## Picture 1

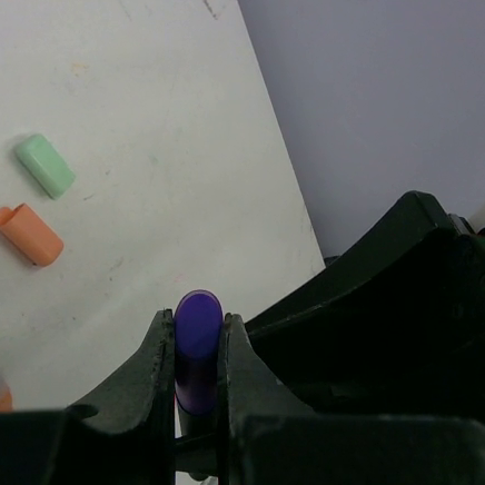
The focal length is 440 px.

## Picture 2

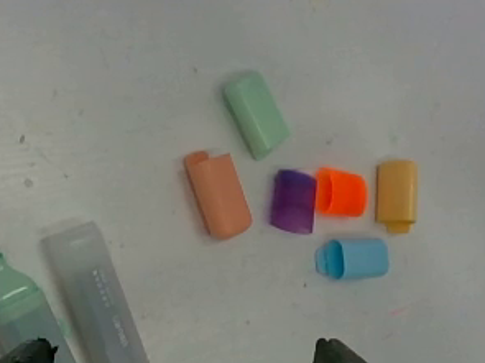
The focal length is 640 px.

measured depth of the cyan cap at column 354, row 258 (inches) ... 14.4
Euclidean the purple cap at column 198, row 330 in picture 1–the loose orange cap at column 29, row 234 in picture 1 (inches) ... 7.6
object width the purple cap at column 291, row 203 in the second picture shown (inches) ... 1.0
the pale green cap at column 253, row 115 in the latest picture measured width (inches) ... 1.0
